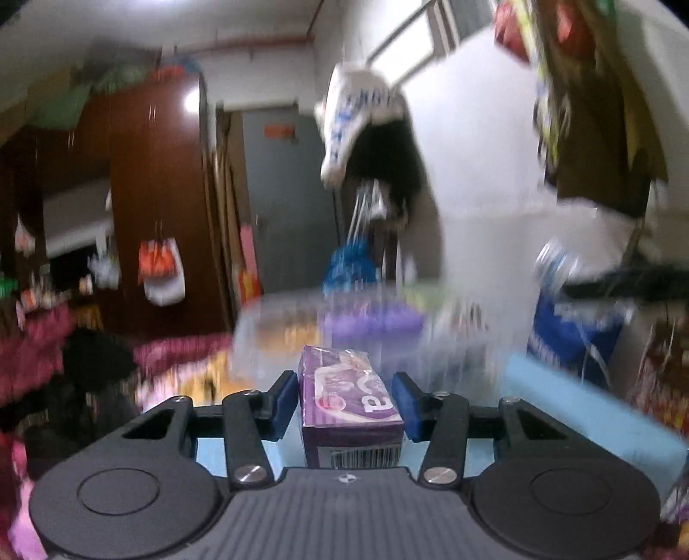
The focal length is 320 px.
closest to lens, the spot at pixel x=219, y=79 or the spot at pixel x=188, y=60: The spot at pixel x=188, y=60.
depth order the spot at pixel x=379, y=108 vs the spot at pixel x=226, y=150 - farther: The spot at pixel x=226, y=150.
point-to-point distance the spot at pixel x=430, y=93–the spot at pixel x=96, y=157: 2.5 m.
